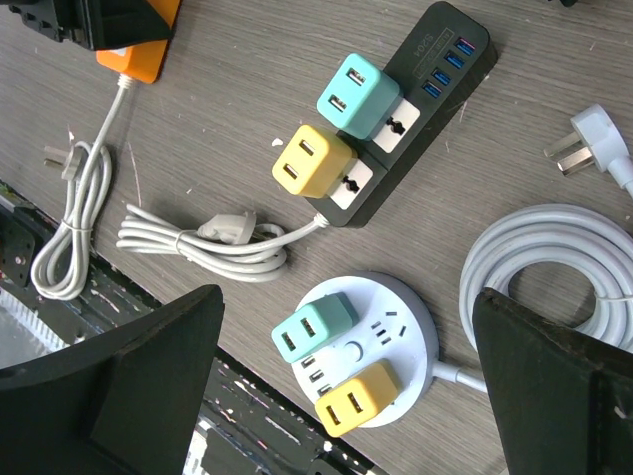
Pick the teal plug seen at (359, 97) as your reference: is the orange socket strip to the left or to the right in the frame? Answer: Left
In the image, should the yellow plug seen at (353, 403) move up or down to reach the teal plug seen at (359, 97)? Answer: Up
What horizontal direction, left or right, takes the yellow plug seen at (353, 403) to the orange socket strip in this picture? Answer: Left
Looking at the orange socket strip, would the yellow plug seen at (353, 403) have to come closer to the camera or go farther from it to end up there? Answer: Farther
Assuming the yellow plug seen at (353, 403) stays put, should the orange socket strip be carried down or up in the picture to reach it? Answer: Down
Would you say the teal plug seen at (359, 97) is closer to the viewer than the orange socket strip, or farther from the viewer? Answer: Closer
